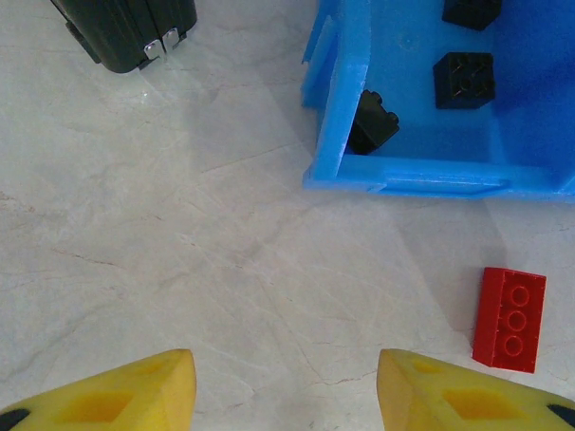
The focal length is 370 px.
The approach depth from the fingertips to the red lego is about 12.6 centimetres.
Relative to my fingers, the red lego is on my right.
